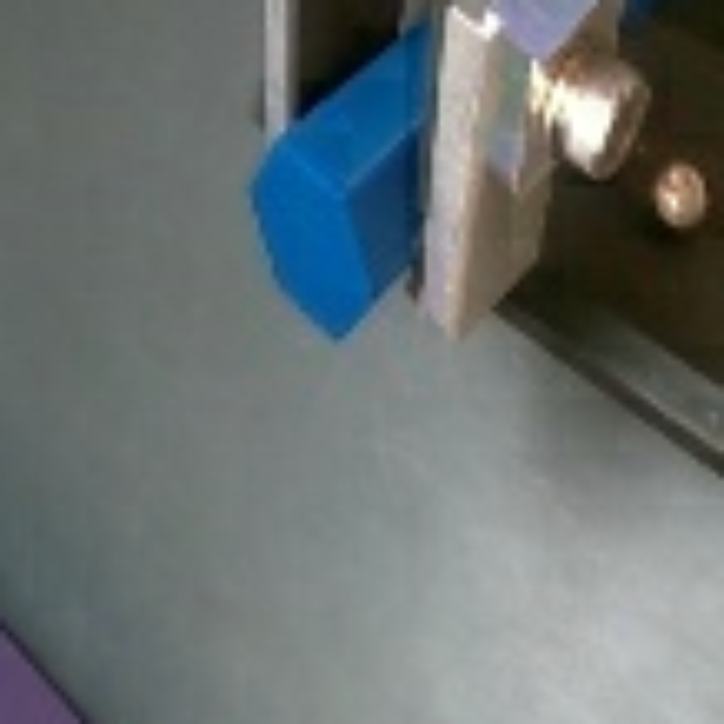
Query: Along the viewing direction, how far away is the spot at (x=368, y=660)? Answer in a sentence.
Result: The distance from the camera to the spot at (x=368, y=660) comes out to 0.24m.
Query: Please tell me the depth of the spot at (x=43, y=700) as seen from the camera. Tell me briefly.
Result: The camera depth at the spot at (x=43, y=700) is 0.26m.
Query: distance from camera to the spot at (x=308, y=269)? Answer in a sentence.
Result: Along the camera's viewing axis, the spot at (x=308, y=269) is 0.15m out.
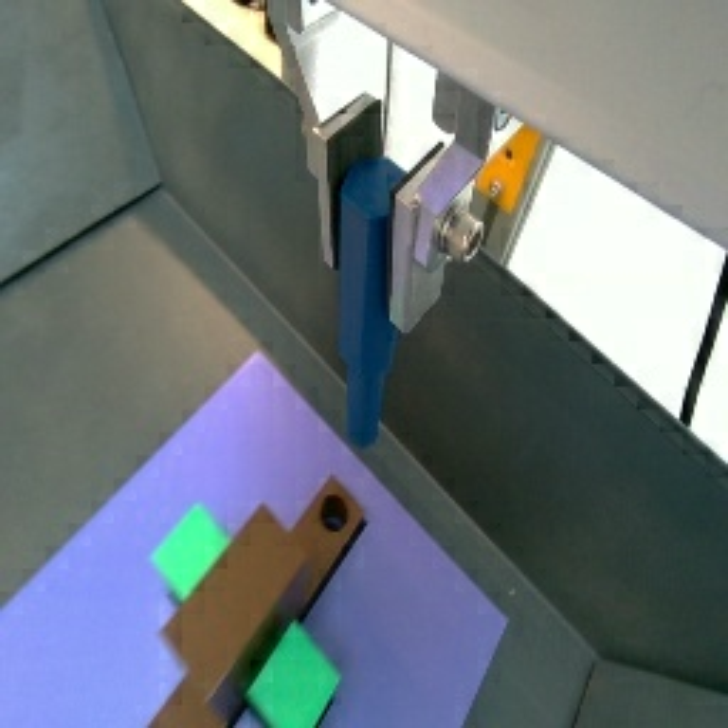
Query: Along the viewing direction, how far away is the spot at (x=285, y=260)? Answer in a sentence.
Result: The distance from the camera to the spot at (x=285, y=260) comes out to 0.41m.
Query: Please tell me the depth of the spot at (x=129, y=251) as seen from the camera. Tell me briefly.
Result: The camera depth at the spot at (x=129, y=251) is 0.45m.
Query: distance from camera to the spot at (x=285, y=169)? Answer in a sentence.
Result: Along the camera's viewing axis, the spot at (x=285, y=169) is 0.37m out.
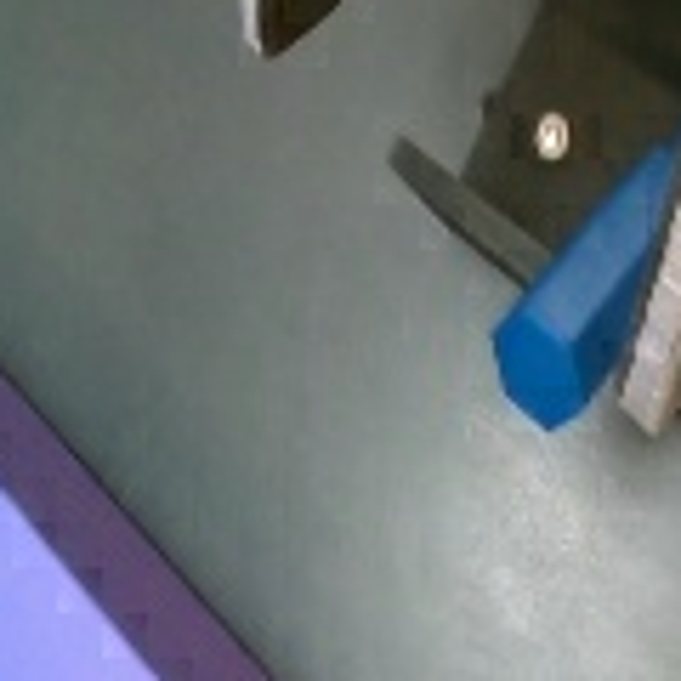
Query: Along the viewing direction, how far away is the spot at (x=156, y=161)? Answer in a sentence.
Result: The distance from the camera to the spot at (x=156, y=161) comes out to 0.33m.
Query: Please tell me the depth of the spot at (x=258, y=417) as seen from the camera. Tell me briefly.
Result: The camera depth at the spot at (x=258, y=417) is 0.30m.
Query: distance from camera to the spot at (x=241, y=303)? Answer in a sentence.
Result: Along the camera's viewing axis, the spot at (x=241, y=303) is 0.30m out.
